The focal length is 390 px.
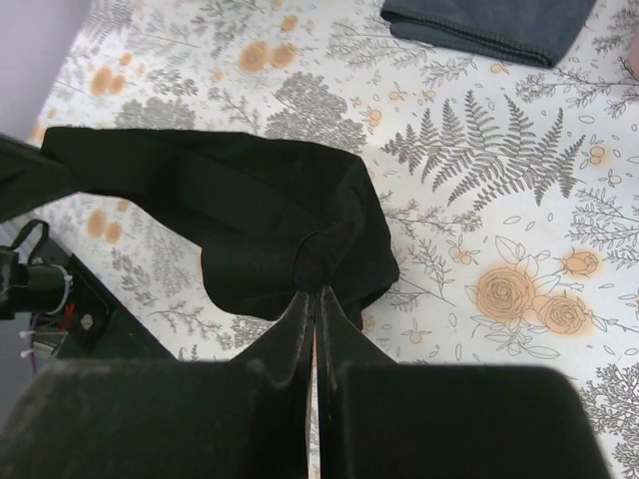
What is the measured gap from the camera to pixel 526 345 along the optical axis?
287 mm

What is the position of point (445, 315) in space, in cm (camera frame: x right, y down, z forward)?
(10.1, 5.8, 31.5)

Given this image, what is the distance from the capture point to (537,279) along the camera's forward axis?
29.0 cm

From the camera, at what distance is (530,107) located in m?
0.31

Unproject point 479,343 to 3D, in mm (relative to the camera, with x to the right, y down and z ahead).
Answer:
(123, 77, 301)

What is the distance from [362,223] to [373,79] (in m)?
0.20

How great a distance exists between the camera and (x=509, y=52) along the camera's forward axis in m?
0.32

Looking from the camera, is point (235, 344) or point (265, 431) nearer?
point (265, 431)

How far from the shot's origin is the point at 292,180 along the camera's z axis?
274 mm

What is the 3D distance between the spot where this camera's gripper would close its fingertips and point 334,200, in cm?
11.7

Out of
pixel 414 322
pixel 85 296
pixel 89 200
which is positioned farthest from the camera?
pixel 89 200

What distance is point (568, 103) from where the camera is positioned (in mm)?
300

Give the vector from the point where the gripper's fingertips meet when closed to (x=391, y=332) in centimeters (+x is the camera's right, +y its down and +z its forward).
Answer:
(6.2, 5.6, 18.3)

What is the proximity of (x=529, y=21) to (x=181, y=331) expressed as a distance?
0.44 metres

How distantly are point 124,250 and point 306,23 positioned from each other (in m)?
0.35

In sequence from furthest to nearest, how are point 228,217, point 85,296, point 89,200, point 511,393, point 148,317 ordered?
point 89,200
point 85,296
point 148,317
point 228,217
point 511,393

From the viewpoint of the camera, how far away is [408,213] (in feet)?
1.12

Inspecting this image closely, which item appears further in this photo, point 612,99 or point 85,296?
point 85,296

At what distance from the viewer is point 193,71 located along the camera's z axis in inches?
19.34

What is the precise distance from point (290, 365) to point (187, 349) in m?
0.39

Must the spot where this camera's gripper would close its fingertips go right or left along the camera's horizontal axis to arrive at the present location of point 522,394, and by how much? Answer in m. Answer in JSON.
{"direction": "right", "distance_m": 0.018}

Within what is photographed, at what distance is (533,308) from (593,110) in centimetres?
15.6

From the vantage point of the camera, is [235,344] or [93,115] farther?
[93,115]

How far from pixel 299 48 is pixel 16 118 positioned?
53.6 centimetres

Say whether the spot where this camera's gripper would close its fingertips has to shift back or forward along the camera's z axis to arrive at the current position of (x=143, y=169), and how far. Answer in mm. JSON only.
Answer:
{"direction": "forward", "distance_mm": 100}

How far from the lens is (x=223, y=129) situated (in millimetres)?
453

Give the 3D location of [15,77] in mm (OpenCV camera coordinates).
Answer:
(-485, -265, 618)
